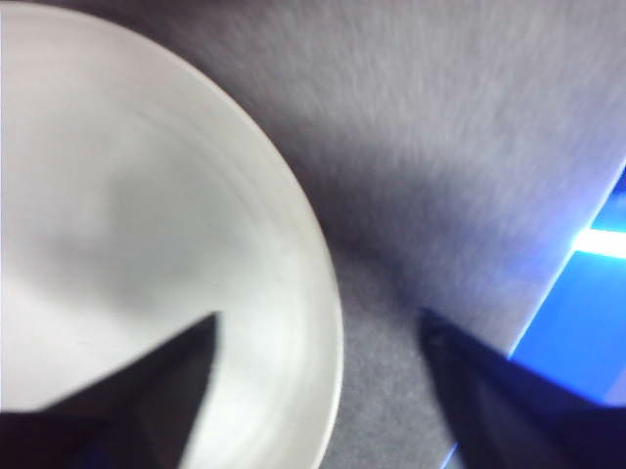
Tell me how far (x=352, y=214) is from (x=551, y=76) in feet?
0.24

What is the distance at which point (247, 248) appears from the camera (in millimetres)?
148

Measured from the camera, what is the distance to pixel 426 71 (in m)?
0.14

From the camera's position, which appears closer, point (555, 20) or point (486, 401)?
point (486, 401)

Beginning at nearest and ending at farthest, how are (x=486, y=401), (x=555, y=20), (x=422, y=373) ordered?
1. (x=486, y=401)
2. (x=555, y=20)
3. (x=422, y=373)

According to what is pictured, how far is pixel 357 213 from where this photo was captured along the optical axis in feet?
0.48

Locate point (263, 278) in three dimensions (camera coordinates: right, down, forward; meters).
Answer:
(-0.019, 0.015, 0.149)

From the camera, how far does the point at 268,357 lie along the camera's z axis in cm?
15.3

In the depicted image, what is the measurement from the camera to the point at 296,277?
14.6 centimetres

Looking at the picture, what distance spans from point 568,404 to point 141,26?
156 mm

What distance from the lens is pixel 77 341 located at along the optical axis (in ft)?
0.53

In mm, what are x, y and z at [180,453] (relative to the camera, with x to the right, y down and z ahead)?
(-32, 51, 104)

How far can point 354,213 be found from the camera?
0.485 ft

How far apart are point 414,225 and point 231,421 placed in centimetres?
9.5

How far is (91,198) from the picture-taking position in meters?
0.15

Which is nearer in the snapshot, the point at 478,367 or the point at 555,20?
the point at 478,367

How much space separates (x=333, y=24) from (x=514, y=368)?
0.361 feet

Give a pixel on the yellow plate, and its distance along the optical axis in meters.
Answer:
(148, 244), 0.151 meters
